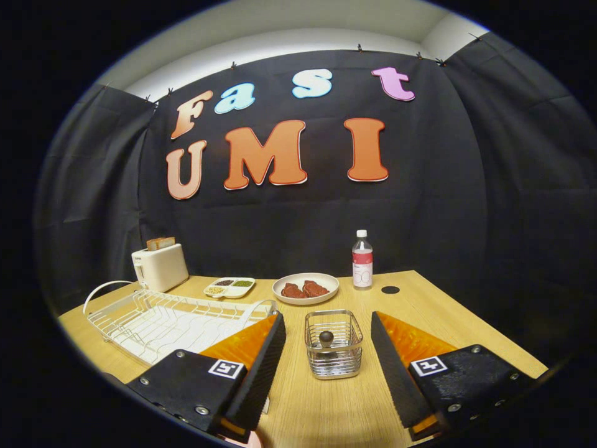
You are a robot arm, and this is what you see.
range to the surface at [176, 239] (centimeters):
87.2
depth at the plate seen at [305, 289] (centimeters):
55.8
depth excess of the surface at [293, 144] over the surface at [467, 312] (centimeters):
43.0
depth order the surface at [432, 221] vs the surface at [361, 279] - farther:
surface at [432, 221]
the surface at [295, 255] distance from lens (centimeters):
74.6
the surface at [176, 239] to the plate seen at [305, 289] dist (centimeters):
71.2
